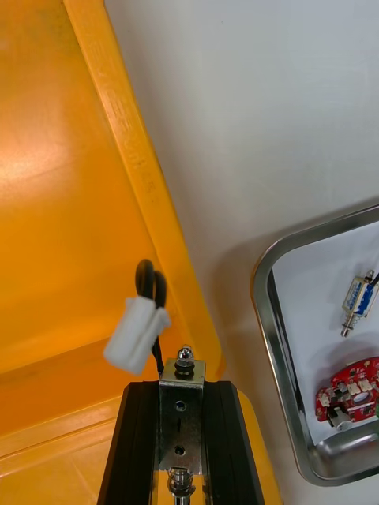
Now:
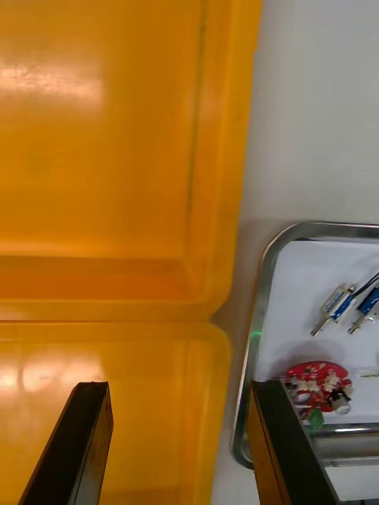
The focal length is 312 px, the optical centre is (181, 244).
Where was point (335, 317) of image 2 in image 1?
[360, 312]
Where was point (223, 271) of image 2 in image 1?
[206, 332]
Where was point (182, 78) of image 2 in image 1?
[102, 145]
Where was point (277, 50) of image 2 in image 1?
[185, 74]
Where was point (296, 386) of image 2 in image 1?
[347, 391]
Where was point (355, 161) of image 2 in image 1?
[319, 146]
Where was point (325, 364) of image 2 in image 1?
[370, 361]
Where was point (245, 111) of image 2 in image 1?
[157, 176]
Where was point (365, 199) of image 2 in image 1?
[347, 179]
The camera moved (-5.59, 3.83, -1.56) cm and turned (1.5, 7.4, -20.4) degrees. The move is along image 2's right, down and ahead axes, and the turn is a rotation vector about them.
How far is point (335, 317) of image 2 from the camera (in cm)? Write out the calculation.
Same point in image 1: (360, 312)
Lens distortion: small
With the camera's turn undone = (360, 312) rotated by (-1.5, -7.4, 20.4) degrees = (278, 365)
Disparity in x = 278 − 335 = -57 px
Pixels from centre = 278 − 181 = 97 px
Depth = (focal length × move right − pixels from centre × move ahead) ÷ disparity = (312 × (-5.59) − 97 × (-1.56)) ÷ (-57) = (-1744.08 − (-151.32)) ÷ (-57) = -1592.76 ÷ (-57) = 27.9 cm
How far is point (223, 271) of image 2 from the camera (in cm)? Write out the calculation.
Same point in image 1: (206, 332)
Lens distortion: small
With the camera's turn undone = (206, 332) rotated by (-1.5, -7.4, 20.4) degrees = (132, 337)
Disparity in x = 132 − 223 = -91 px
Pixels from centre = 132 − 181 = -49 px
Depth = (focal length × move right − pixels from centre × move ahead) ÷ disparity = (312 × (-5.59) − (-49) × (-1.56)) ÷ (-91) = (-1744.08 − 76.44) ÷ (-91) = -1820.52 ÷ (-91) = 20.0 cm
